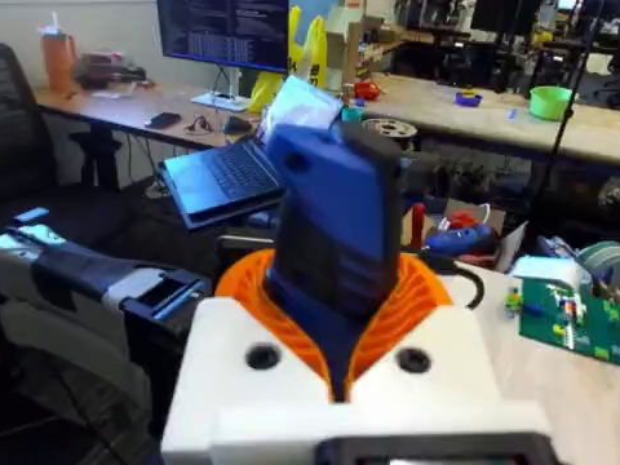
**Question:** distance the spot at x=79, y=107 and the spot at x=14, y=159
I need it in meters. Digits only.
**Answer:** 0.32

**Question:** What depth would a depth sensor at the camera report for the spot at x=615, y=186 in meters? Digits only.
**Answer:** 2.61

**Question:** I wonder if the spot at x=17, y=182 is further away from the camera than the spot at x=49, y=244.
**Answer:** yes

